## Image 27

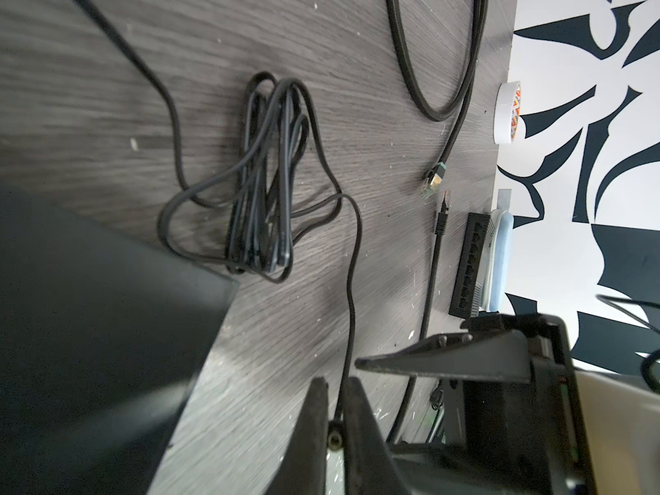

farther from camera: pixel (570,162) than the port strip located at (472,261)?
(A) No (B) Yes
B
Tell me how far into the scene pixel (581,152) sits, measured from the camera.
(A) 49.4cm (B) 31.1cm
A
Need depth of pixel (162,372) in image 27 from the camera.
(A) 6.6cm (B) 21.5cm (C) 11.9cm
A
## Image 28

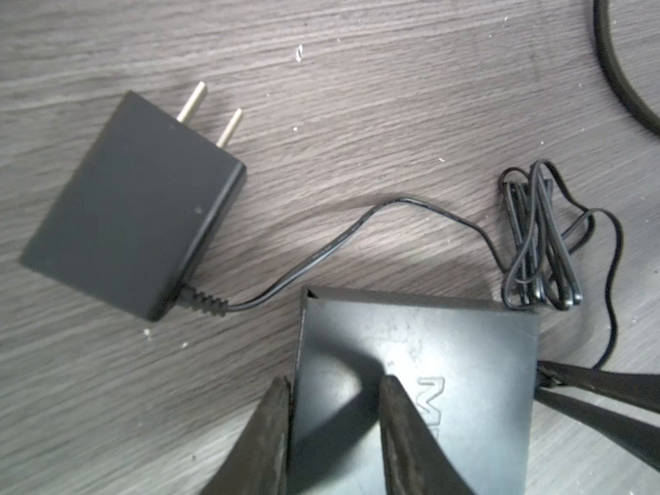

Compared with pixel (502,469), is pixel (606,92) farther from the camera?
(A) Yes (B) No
A
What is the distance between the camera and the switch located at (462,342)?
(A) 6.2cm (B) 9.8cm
B
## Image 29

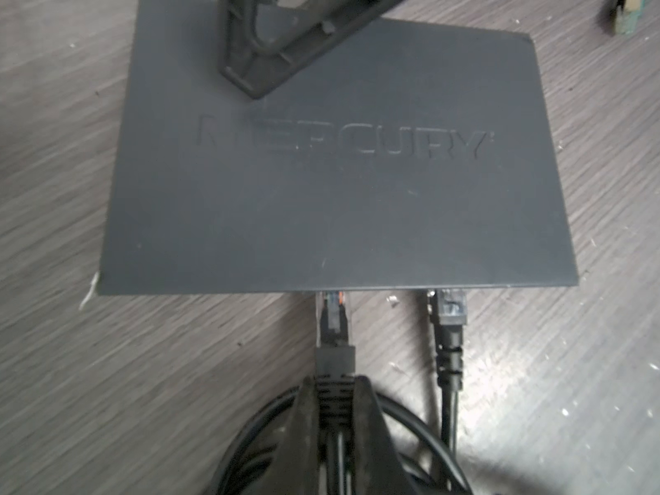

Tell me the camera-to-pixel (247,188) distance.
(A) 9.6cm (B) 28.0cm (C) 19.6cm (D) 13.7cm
A
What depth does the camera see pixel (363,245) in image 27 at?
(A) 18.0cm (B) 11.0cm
A
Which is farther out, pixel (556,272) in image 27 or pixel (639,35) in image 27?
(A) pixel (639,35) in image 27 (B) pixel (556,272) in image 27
B
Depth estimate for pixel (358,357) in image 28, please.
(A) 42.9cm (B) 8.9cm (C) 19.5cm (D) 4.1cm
B
